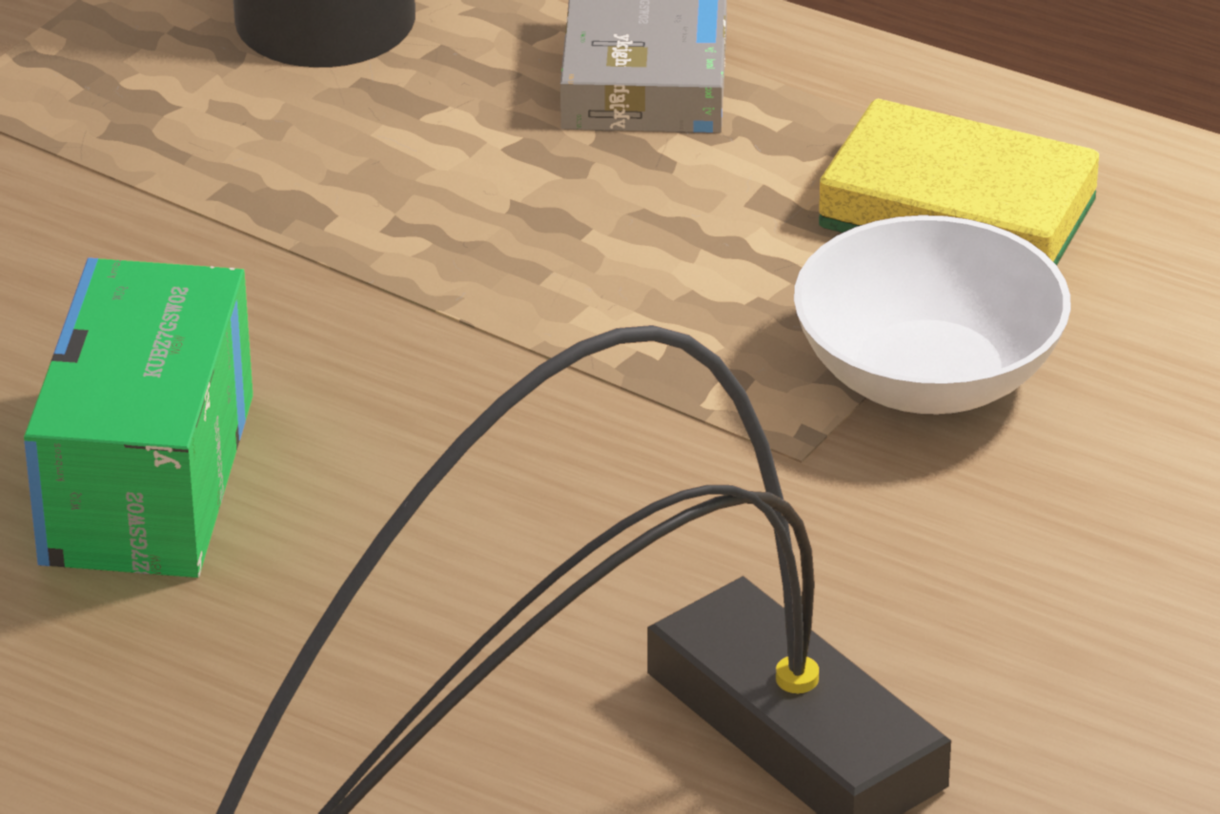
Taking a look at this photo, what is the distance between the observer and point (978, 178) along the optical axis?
2081mm

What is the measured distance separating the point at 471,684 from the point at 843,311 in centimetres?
47.5

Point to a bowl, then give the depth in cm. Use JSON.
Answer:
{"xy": [931, 312], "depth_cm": 203.8}

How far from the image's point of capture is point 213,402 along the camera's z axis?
1.91 metres

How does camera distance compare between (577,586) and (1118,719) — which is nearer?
(577,586)

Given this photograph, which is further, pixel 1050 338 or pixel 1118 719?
pixel 1050 338

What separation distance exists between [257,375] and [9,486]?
12.7 centimetres

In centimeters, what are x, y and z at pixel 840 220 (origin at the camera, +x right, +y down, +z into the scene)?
(10.5, -8.5, 209.2)

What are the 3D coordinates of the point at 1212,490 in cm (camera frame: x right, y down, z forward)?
(25.6, 3.5, 195.3)

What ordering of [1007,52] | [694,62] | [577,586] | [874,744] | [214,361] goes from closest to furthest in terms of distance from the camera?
[577,586], [874,744], [214,361], [694,62], [1007,52]

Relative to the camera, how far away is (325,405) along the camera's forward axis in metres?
2.00

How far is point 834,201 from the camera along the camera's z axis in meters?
2.08

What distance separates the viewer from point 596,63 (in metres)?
2.15

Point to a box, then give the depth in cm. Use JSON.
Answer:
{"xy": [643, 65], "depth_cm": 215.3}

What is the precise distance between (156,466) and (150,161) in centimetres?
30.1

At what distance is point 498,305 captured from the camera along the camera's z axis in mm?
2054

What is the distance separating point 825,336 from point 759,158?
160mm

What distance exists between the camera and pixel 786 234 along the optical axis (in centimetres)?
209.5

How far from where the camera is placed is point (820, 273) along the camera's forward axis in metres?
2.02
